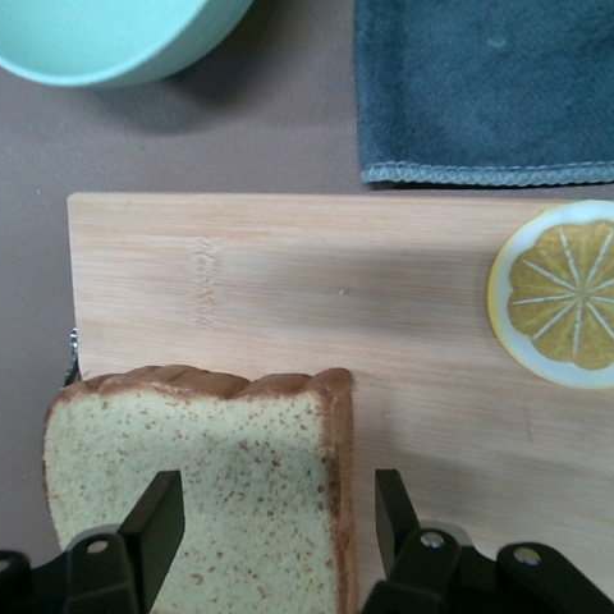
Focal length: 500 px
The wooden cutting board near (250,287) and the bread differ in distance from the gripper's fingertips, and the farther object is the wooden cutting board.
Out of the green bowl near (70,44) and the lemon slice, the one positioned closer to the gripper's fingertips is the lemon slice.
